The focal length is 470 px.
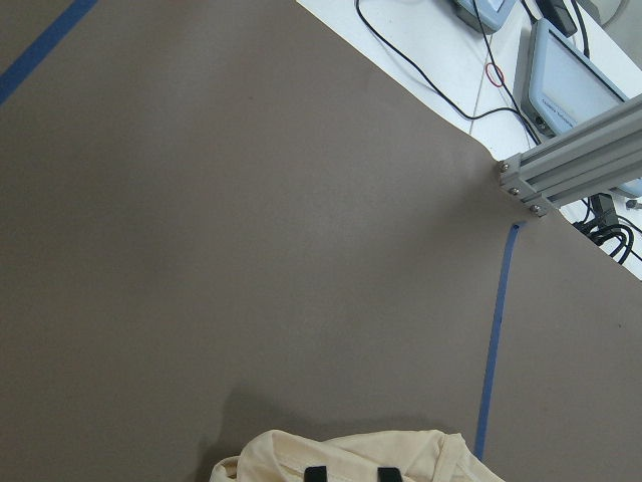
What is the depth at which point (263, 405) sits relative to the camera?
286 millimetres

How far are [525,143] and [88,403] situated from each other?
2.239 ft

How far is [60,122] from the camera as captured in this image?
271 millimetres

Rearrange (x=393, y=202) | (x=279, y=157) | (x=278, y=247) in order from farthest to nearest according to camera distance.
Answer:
(x=393, y=202)
(x=279, y=157)
(x=278, y=247)

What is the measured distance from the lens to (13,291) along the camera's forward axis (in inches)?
9.31

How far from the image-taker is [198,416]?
0.265 metres

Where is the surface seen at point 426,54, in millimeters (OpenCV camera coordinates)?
(146, -263, 649)

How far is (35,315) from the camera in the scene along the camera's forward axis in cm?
23.8

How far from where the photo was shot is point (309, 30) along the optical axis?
397mm

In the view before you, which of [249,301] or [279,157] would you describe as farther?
[279,157]

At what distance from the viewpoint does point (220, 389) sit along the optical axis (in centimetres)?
27.5

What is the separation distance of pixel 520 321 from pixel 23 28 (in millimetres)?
441

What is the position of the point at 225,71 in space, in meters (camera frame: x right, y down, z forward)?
(-0.070, -0.126, 0.341)

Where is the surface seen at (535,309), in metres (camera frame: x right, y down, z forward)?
(0.205, 0.063, 0.448)

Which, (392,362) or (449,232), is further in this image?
(449,232)

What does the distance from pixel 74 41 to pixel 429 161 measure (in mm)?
294

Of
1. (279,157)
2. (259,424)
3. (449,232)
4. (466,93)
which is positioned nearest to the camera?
(259,424)

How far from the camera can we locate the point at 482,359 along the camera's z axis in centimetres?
39.3

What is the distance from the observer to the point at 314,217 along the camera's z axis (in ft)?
1.132

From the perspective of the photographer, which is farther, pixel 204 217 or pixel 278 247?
pixel 278 247

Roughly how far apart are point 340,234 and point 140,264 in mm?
146

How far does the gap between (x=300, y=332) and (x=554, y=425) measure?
266mm

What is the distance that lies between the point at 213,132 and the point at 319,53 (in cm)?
13.4
